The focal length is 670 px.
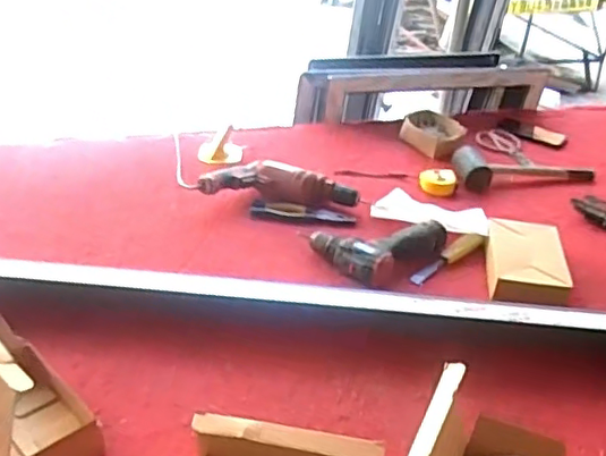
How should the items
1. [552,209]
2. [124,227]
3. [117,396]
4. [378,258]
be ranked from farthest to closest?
1. [552,209]
2. [124,227]
3. [378,258]
4. [117,396]

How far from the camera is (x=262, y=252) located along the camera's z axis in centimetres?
112.9

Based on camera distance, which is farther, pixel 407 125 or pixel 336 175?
pixel 407 125

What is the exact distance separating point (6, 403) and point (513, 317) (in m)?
0.640

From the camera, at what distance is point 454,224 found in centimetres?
118.4

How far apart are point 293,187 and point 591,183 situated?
0.670 metres

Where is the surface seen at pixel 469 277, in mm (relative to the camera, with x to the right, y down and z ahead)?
(276, 82, 1115)

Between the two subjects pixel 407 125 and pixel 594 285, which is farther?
pixel 407 125

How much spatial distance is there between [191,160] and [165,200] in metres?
0.162

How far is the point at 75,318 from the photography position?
0.927 meters

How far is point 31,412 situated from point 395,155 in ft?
3.083

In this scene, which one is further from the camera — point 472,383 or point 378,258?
point 378,258

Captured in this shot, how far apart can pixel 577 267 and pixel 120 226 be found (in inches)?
31.35

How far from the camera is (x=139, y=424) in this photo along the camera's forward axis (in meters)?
0.809

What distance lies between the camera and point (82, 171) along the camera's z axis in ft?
4.382

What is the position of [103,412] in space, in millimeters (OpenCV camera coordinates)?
(-247, 228, 821)

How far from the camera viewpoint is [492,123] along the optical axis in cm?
176.9

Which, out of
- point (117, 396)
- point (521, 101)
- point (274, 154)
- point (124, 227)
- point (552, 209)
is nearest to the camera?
point (117, 396)

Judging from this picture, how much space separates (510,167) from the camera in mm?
1442

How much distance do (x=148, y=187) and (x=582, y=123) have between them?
1083 mm

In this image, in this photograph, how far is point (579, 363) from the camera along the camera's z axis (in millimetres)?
892

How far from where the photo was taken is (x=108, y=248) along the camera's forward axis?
43.38 inches

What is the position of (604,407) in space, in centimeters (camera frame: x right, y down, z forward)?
(38.3, 22.8, 85.3)
